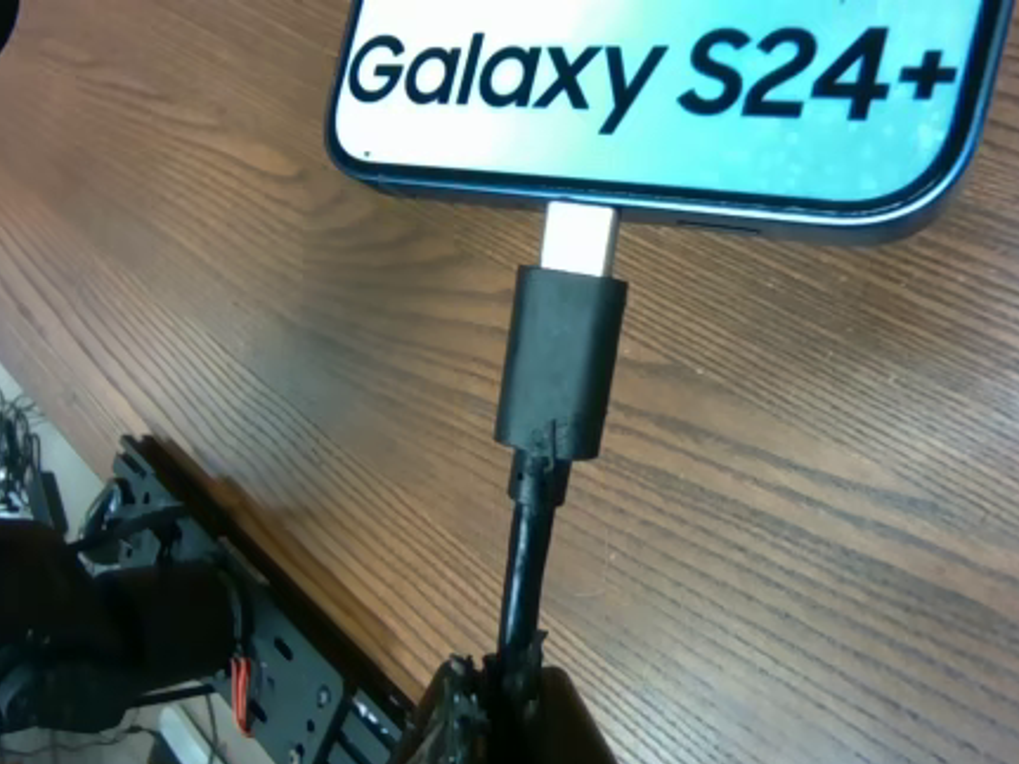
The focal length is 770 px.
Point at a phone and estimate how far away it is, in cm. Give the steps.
Location: (769, 117)
Endpoints: (329, 120), (984, 120)
Apparent size = 984 - 329 = 655 px
Physical size ≈ 7.2 cm
Depth = focal length · physical size / apparent size = 770 · 7.2 / 655 = 8.5 cm
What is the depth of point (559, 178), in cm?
8.6
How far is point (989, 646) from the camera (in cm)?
24.2
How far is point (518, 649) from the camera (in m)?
0.09
